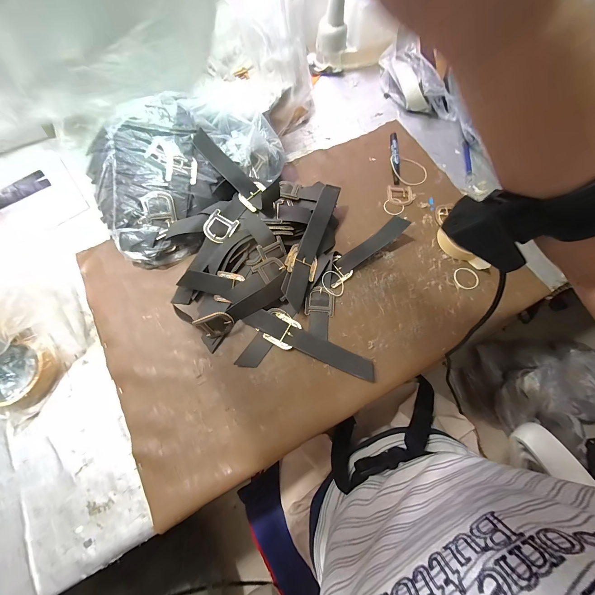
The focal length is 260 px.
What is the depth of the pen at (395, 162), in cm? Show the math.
Edges: (394, 132), (396, 186)
Real size across the view ≈ 11.2 cm
Size in pixels = √((396 − 394)² + (186 − 132)²) = 54 px
Depth = focal length × real size ÷ size in pixels = 260 × 11.2 ÷ 54 = 53.9 cm
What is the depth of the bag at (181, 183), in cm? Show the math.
Edges: (115, 246), (262, 114)
Real size across the view ≈ 36.2 cm
Size in pixels = √((262 − 115)² + (246 − 114)²) = 198 px
Depth = focal length × real size ÷ size in pixels = 260 × 36.2 ÷ 198 = 47.5 cm
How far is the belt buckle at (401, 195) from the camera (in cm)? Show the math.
Edges: (387, 195), (415, 195)
Real size across the view ≈ 5.6 cm
Size in pixels = 415 − 387 = 28 px
Depth = focal length × real size ÷ size in pixels = 260 × 5.6 ÷ 28 = 52.0 cm
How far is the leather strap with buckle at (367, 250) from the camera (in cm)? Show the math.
Edges: (338, 271), (407, 220)
Real size across the view ≈ 15.5 cm
Size in pixels = √((407 − 338)² + (271 − 220)²) = 86 px
Depth = focal length × real size ÷ size in pixels = 260 × 15.5 ÷ 86 = 46.9 cm
